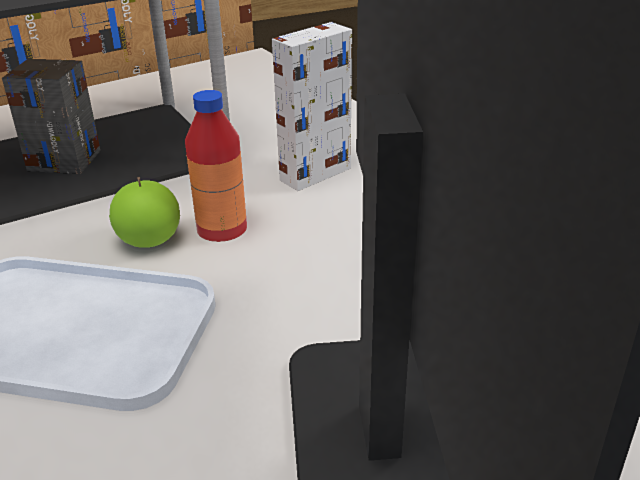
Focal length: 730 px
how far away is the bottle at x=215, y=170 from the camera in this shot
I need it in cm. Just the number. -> 76.9
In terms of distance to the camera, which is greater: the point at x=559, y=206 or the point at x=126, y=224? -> point at x=126, y=224
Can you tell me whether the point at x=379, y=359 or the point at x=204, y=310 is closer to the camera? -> point at x=379, y=359
